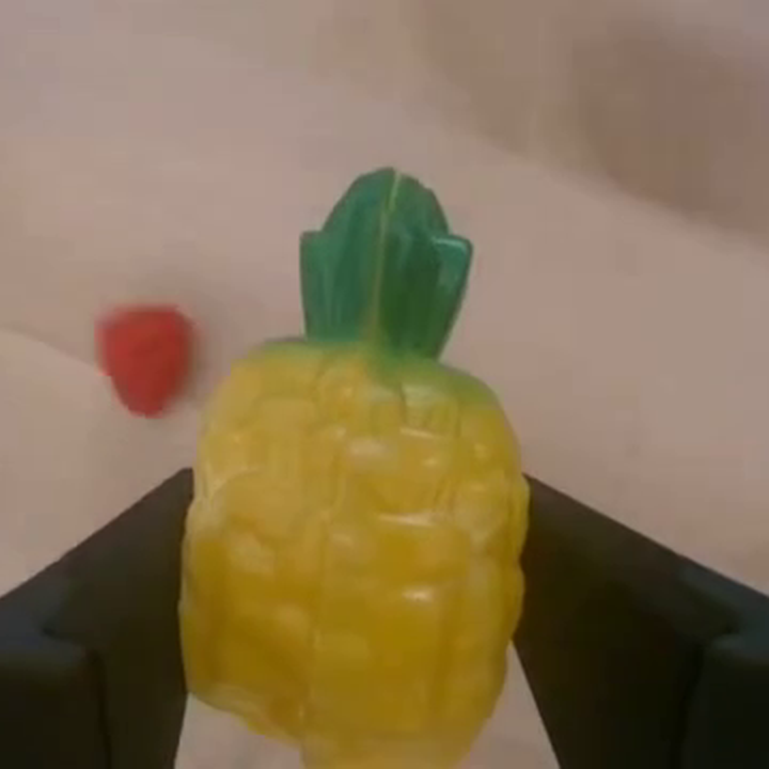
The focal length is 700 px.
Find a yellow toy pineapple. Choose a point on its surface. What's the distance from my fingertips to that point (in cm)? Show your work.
Where the fingertips would meet: at (363, 499), depth ≈ 10.9 cm
Yellow toy pineapple: at (357, 522), depth ≈ 8.0 cm
Forward = object depth - fingertip depth = 8.0 - 10.9 = -2.9 cm
Right of the fingertips ≈ -0.3 cm
Down from the fingertips ≈ -0.2 cm
Distance = √(forward² + right² + down²) = √((-2.9)² + (-0.3)² + (-0.2)²) = 2.9 cm
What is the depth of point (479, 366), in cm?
17.7
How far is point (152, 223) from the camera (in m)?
0.186
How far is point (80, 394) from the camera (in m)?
0.185
